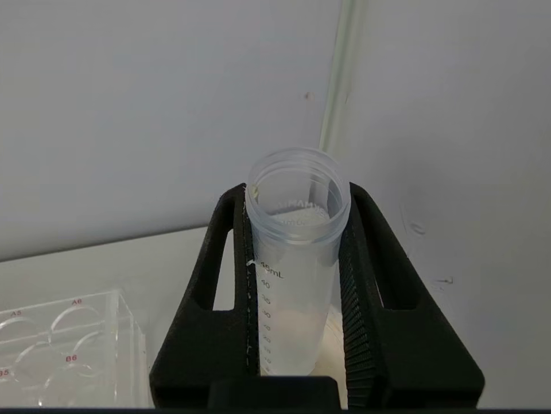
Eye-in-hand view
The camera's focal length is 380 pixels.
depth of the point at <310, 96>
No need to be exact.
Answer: 31 cm
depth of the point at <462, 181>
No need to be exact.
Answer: 20 cm
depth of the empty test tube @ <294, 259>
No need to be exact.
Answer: 15 cm
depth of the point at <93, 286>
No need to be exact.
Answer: 32 cm
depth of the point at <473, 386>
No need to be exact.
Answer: 9 cm
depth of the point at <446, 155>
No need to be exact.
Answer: 21 cm
